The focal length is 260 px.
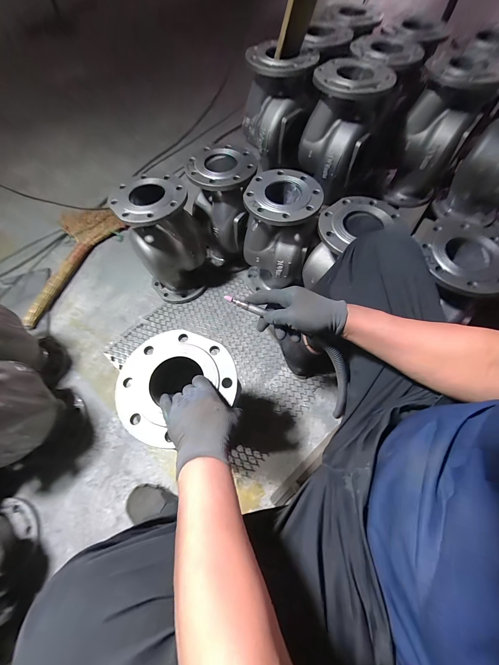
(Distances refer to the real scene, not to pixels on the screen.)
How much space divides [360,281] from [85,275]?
3.530 ft

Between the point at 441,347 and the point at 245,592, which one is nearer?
the point at 245,592

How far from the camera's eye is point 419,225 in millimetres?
1010

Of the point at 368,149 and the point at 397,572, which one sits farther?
the point at 368,149

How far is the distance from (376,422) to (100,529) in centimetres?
75.3

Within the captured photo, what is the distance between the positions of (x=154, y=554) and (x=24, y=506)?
0.687 m

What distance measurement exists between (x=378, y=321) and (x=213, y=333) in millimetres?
639

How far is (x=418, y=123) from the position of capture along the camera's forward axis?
807mm

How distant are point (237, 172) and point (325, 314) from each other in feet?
1.875

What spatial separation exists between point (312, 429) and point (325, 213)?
0.608m

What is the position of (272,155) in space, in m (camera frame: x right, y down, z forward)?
(0.079, -0.628, 0.932)

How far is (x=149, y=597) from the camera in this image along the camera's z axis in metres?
0.241

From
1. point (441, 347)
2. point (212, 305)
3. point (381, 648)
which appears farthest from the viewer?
point (212, 305)

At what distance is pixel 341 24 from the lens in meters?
0.925

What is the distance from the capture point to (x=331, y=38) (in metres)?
0.809

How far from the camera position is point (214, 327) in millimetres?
963

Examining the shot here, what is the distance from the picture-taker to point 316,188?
2.436 ft

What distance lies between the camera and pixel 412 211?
3.341ft

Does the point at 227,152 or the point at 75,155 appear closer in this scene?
the point at 227,152

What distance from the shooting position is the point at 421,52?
30.93 inches

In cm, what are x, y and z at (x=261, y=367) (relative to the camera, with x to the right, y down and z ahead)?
(3.8, 11.9, 88.5)

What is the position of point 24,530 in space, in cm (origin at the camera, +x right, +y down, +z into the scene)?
(-57.7, 50.7, 66.8)

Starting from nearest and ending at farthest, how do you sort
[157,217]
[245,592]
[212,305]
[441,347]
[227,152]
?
[245,592] → [441,347] → [157,217] → [227,152] → [212,305]
